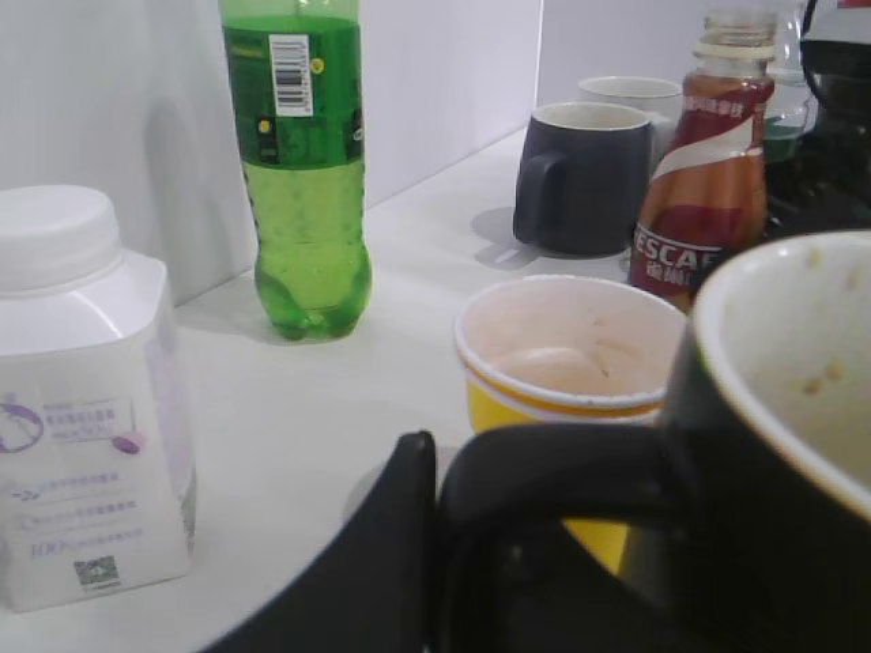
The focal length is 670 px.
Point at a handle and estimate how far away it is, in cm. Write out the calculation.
Pixel: (536, 182)
Opposite edges: (530, 244), (543, 154)
Size in the image = sqrt((543 - 530)^2 + (244 - 154)^2) = 91 px
Real size ≈ 5.6 cm
Distance = focal length * real size / size in the image = 670 * 5.6 / 91 = 41.2 cm
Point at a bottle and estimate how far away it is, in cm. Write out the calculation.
Pixel: (291, 48)
Opposite edges: (243, 170), (362, 165)
Size in the image = sqrt((362 - 243)^2 + (170 - 165)^2) = 119 px
Real size ≈ 5.5 cm
Distance = focal length * real size / size in the image = 670 * 5.5 / 119 = 31.0 cm
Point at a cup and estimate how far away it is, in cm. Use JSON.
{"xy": [581, 180], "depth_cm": 42.2}
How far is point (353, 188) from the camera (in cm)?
32.6
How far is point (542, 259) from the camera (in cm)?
44.4
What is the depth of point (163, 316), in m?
0.201
